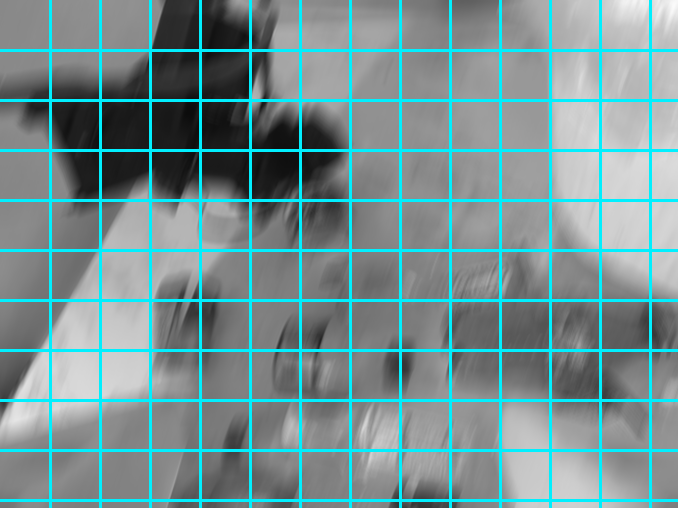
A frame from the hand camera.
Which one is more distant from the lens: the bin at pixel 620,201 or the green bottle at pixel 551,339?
green bottle
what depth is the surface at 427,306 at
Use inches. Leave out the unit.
13.7
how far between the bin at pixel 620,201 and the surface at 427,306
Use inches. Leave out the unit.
6.4
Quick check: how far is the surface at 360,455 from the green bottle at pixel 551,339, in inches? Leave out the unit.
6.4
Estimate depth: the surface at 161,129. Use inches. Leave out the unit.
10.2
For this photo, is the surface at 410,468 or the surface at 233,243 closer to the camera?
surface at 410,468
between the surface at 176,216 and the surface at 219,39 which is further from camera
surface at 176,216
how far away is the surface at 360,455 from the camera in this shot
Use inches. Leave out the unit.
12.3
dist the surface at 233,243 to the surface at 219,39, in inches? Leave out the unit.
10.5
